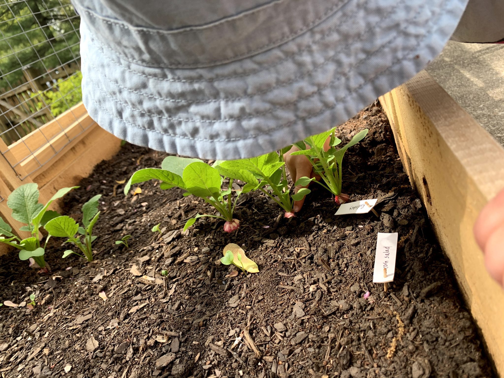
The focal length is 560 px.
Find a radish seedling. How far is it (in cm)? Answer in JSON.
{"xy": [195, 185], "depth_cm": 71.3}
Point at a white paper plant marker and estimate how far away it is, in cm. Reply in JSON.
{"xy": [385, 257], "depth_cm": 61.8}
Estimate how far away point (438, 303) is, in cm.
57.6
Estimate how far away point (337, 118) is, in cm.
47.2
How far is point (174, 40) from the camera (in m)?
0.459
